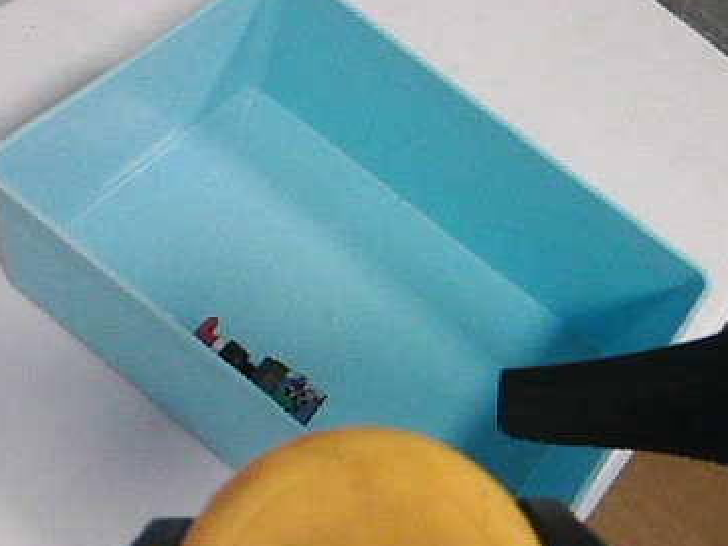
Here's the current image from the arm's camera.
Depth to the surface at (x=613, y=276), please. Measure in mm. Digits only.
596
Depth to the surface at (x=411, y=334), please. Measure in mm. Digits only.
604
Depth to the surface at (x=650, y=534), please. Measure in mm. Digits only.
1368
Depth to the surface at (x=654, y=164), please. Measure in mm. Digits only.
757
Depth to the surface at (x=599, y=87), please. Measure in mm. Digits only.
782
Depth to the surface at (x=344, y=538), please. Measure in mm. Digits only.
92
